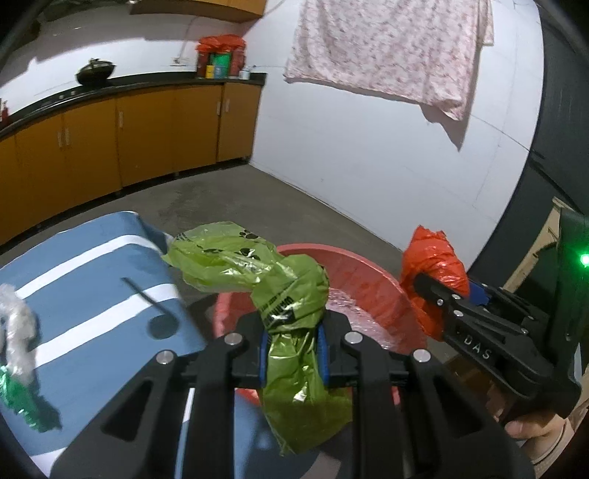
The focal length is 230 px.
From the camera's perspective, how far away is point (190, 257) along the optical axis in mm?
94

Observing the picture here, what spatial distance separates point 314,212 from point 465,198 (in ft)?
3.13

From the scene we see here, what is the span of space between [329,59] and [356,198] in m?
0.95

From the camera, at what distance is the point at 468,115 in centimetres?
73.7

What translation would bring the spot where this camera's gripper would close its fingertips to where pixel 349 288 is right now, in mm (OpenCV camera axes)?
(97, 47, 250)

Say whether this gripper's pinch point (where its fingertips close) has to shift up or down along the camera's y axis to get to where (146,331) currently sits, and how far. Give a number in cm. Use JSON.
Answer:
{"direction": "down", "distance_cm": 5.9}

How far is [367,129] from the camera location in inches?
45.63

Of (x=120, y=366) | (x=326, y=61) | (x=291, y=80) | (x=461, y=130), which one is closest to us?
(x=120, y=366)

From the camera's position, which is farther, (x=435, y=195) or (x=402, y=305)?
(x=435, y=195)

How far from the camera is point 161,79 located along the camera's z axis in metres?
1.28

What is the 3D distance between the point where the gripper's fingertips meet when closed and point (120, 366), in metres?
0.19

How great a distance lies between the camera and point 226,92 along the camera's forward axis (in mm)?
1348

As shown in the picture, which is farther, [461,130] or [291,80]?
[291,80]

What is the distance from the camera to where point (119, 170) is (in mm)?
1096

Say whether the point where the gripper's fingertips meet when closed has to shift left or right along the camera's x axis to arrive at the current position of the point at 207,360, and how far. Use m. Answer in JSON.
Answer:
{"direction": "left", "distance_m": 0.028}

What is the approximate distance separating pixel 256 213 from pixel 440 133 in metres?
1.15

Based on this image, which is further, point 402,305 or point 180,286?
point 180,286

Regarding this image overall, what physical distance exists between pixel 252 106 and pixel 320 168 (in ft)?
2.64

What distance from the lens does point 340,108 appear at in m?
1.21

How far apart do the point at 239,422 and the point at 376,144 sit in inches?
53.13

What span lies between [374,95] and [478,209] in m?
0.85

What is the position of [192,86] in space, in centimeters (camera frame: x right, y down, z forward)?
(-67.8, -103.8, 114.2)

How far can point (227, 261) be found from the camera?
91 mm

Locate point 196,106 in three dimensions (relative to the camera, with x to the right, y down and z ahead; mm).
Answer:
(-676, -932, 1264)

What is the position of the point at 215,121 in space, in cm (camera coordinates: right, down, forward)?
(-58.5, -89.4, 145.1)

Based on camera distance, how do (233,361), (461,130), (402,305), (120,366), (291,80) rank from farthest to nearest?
1. (291,80)
2. (461,130)
3. (402,305)
4. (120,366)
5. (233,361)

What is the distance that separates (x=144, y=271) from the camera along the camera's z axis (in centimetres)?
24.9
